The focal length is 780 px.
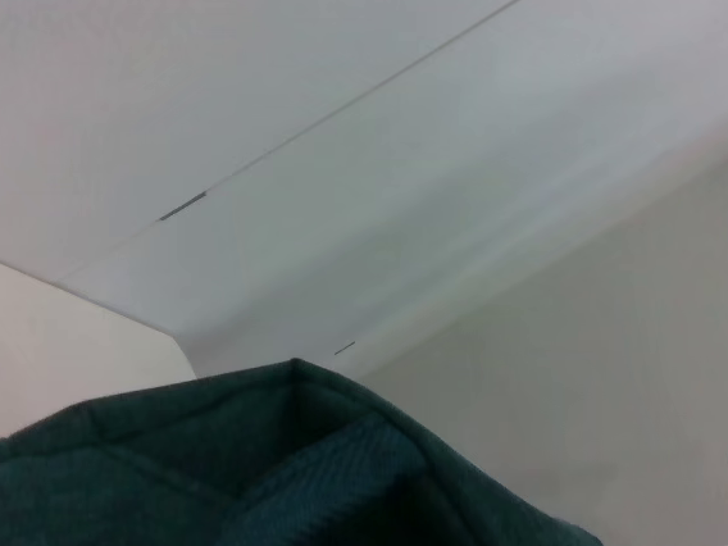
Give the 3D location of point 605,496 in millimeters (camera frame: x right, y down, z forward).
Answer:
(420, 390, 1363)

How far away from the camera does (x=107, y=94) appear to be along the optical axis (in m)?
0.468

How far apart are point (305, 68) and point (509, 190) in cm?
49.7

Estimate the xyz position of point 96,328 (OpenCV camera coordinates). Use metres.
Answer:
(-0.228, 0.048, 0.672)

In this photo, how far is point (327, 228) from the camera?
2.665 ft

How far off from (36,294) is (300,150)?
232 mm

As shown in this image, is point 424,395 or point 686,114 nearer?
point 686,114

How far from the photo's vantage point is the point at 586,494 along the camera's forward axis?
137.1 centimetres

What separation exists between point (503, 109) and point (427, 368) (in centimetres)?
78.9

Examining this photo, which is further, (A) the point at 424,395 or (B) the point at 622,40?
(A) the point at 424,395

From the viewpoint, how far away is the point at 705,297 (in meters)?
1.366

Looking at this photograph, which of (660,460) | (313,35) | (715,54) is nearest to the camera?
(313,35)

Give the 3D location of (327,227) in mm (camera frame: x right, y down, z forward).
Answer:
(-38, -47, 809)

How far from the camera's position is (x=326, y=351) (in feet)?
4.052

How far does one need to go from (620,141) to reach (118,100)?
74.2cm

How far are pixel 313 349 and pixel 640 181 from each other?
592 mm

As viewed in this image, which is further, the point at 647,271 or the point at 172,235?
the point at 647,271

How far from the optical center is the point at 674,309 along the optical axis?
4.523ft

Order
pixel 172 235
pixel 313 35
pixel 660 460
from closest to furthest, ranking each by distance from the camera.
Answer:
pixel 313 35
pixel 172 235
pixel 660 460

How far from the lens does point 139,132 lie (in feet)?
1.688

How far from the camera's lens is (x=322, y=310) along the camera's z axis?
1047mm

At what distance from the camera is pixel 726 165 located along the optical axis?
1391 mm

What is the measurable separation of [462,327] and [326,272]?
0.603 metres
